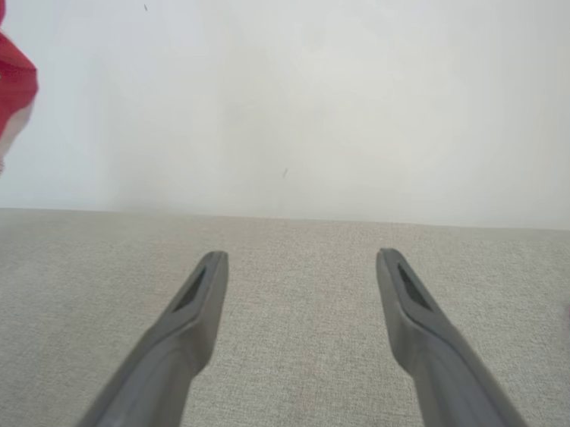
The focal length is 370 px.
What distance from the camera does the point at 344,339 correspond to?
262mm

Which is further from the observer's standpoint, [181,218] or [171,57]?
[171,57]

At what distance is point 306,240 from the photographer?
1.292 ft

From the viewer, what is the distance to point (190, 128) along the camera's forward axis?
607mm

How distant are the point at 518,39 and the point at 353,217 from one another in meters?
0.34

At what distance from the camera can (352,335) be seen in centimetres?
26.4

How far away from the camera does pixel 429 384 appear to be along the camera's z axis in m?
0.07

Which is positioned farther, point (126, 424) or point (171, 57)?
point (171, 57)

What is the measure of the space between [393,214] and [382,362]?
38.3 cm

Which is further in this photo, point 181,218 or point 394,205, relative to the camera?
point 394,205

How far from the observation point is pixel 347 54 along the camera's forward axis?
505mm

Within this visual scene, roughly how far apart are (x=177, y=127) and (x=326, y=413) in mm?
512

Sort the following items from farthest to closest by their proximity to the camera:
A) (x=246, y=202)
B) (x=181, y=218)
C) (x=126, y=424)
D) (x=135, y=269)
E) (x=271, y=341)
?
(x=246, y=202) → (x=181, y=218) → (x=135, y=269) → (x=271, y=341) → (x=126, y=424)

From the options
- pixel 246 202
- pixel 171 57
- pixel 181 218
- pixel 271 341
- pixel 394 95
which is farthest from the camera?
pixel 246 202

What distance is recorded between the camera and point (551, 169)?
1.665ft

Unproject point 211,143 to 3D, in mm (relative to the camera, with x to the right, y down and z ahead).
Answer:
(-118, -113, 611)

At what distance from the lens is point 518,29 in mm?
444

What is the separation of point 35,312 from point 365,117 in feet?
1.48

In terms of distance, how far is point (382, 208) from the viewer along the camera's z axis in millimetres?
595

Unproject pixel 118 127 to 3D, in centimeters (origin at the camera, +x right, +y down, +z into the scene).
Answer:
(-27.6, -14.2, 63.6)

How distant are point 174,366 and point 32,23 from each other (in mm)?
710

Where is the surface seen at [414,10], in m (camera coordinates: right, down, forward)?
(0.166, -0.261, 0.463)

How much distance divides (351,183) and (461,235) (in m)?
0.22
